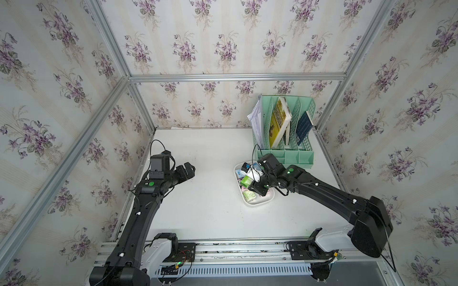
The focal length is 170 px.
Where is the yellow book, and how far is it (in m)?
(281, 116), 0.961 m
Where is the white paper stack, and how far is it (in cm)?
(255, 116), 87.9 cm
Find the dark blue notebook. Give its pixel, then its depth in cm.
(304, 125), 106.1 cm
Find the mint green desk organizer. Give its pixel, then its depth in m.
(289, 149), 1.122 m
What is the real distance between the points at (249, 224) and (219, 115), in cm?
70.7
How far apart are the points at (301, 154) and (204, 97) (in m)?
0.674
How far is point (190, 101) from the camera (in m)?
1.117
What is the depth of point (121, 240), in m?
0.421
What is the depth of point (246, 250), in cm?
76.7
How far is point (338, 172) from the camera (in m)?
1.064
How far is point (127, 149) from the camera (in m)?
0.982
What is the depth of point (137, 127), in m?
1.095
